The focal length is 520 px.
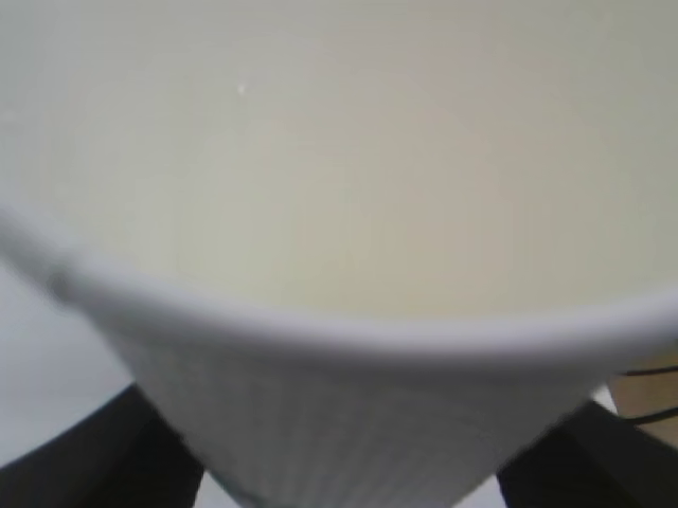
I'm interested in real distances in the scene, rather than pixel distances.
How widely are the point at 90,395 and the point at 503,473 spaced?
303mm

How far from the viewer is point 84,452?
7.4 cm

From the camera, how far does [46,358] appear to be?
1.167ft

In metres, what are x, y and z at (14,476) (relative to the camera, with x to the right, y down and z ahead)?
(-0.042, 0.031, 0.068)

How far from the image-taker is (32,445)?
1.011 ft

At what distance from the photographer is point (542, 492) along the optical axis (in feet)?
0.29

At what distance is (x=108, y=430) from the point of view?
8.1 centimetres

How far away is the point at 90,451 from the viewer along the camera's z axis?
0.07 m

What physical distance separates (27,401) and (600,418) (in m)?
0.35

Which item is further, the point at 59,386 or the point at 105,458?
the point at 59,386

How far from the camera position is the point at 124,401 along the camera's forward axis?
3.46 inches

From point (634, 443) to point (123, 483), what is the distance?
7.3 cm

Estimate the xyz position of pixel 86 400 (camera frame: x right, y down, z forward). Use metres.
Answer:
(-0.159, 0.103, 0.330)

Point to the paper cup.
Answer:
(339, 243)

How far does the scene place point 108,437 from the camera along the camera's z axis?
0.08 meters
